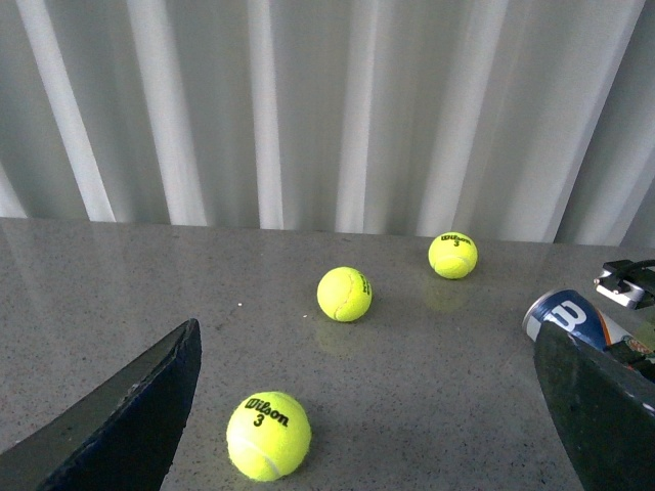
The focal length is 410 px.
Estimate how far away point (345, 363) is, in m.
0.452
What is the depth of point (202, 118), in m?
0.621
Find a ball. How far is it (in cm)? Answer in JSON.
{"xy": [267, 435], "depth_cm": 31.1}
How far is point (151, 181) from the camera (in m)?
0.703
